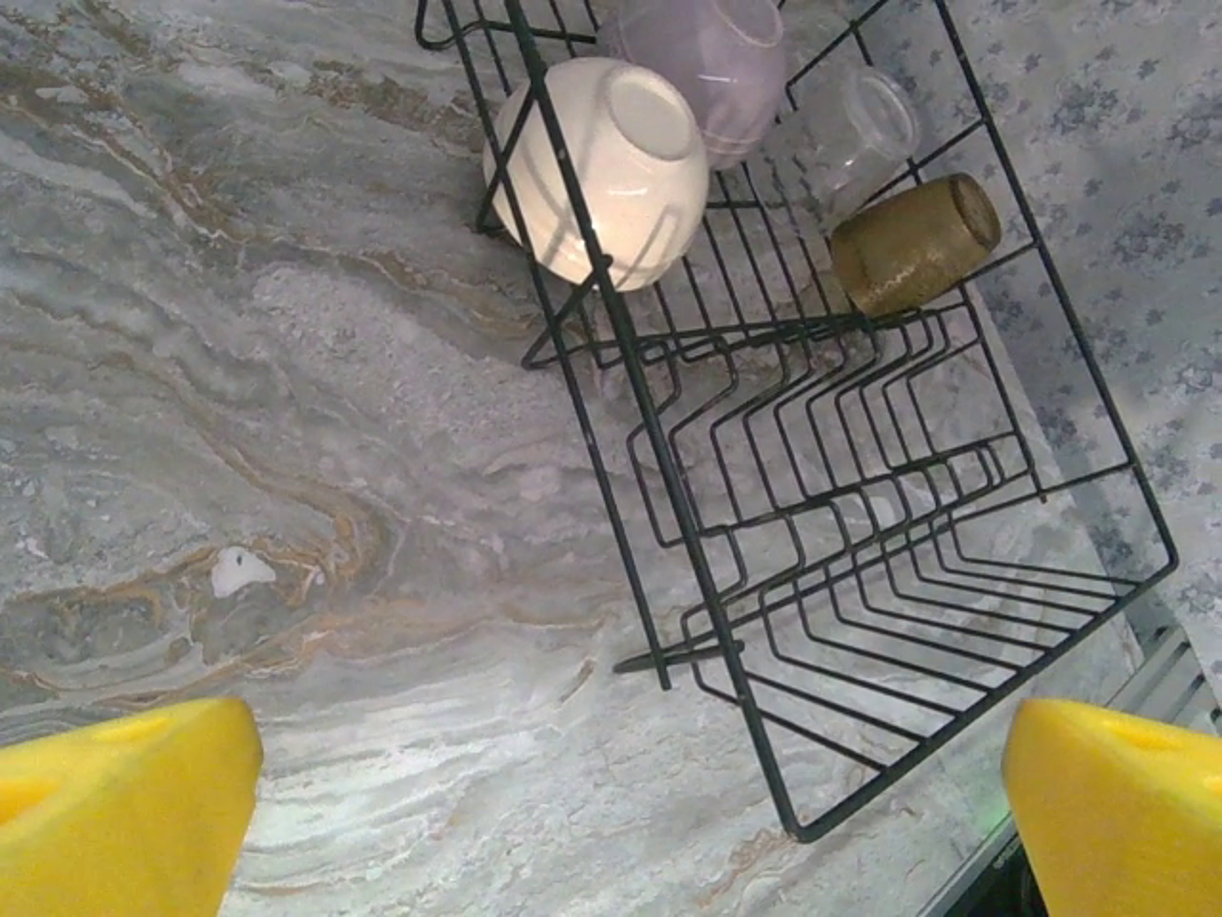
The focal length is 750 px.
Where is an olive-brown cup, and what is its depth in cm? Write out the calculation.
Position in the image: (917, 243)
Endpoints: (894, 197), (939, 294)
Apparent size = sqrt((939 - 894)^2 + (294 - 197)^2) = 107 px
Actual size ≈ 6.5 cm
Depth = focal length * actual size / apparent size = 750 * 6.5 / 107 = 45.6 cm
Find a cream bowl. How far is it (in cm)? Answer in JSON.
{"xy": [600, 163], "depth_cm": 32.4}
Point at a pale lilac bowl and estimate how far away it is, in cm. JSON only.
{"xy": [707, 48], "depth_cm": 38.5}
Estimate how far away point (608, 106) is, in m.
0.323
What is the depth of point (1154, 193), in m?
0.571
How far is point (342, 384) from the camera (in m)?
0.321
